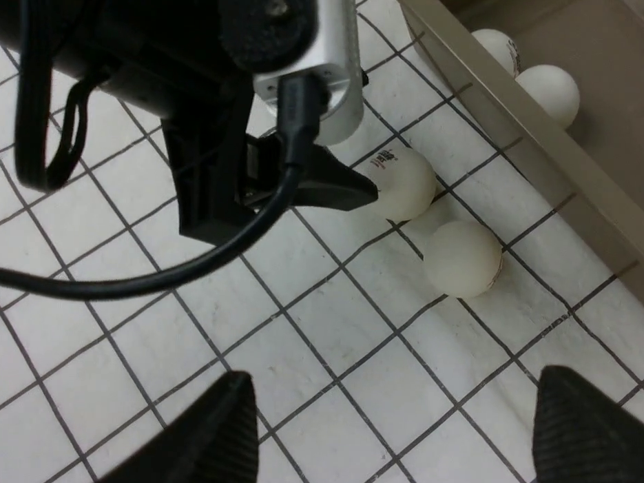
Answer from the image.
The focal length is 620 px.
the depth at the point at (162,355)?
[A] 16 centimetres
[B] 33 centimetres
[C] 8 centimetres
B
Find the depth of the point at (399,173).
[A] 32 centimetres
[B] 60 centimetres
A
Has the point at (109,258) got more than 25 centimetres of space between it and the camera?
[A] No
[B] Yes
B
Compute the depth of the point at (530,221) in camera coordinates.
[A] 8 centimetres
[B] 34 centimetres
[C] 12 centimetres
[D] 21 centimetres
B
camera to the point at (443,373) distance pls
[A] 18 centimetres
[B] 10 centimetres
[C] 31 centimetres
C
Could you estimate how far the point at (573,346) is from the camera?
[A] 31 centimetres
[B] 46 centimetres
A
